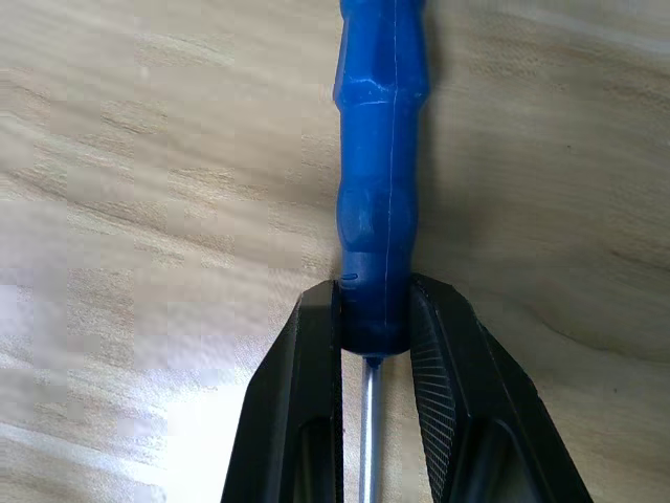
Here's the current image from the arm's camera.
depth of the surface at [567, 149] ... 10.6 cm
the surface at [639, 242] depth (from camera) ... 10.4 cm
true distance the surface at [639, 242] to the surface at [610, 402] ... 4.2 cm
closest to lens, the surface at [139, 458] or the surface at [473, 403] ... the surface at [473, 403]
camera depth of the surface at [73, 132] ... 11.5 cm
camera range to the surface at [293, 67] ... 11.0 cm
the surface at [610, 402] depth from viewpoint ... 10.3 cm
